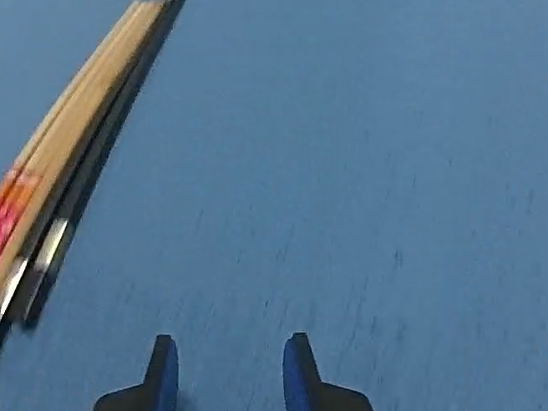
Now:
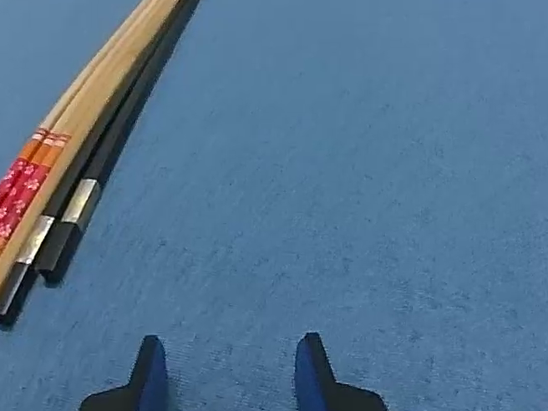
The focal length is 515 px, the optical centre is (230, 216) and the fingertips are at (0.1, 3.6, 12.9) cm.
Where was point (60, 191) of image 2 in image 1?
[35, 230]
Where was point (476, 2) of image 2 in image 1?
[456, 11]
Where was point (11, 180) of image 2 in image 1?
out of view
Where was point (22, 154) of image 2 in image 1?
out of view
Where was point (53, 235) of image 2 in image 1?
[27, 281]
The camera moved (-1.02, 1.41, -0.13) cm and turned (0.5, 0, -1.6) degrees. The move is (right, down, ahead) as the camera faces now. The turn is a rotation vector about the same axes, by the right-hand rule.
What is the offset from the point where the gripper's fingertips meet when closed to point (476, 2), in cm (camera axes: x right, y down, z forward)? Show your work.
In image 1: (456, 11)
Lens distortion: too large to triangulate
Depth ~ 25.1 cm
Right of the camera ~ 14.1 cm
Down from the camera ~ -12.2 cm
From the fingertips = (right, down, depth) - fingertips = (14.1, -12.2, 25.1) - (0.1, 3.6, 12.9) = (14.0, -15.8, 12.2) cm
Would closing now pinch that exact spot? no
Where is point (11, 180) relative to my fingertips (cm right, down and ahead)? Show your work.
In image 1: out of view, so can't triangulate
Depth ~ 18.7 cm
Right of the camera ~ -8.5 cm
Down from the camera ~ -1.4 cm
From the fingertips = (right, down, depth) - fingertips = (-8.5, -1.4, 18.7) - (0.1, 3.6, 12.9) = (-8.6, -5.0, 5.8) cm
Would closing now pinch that exact spot? no
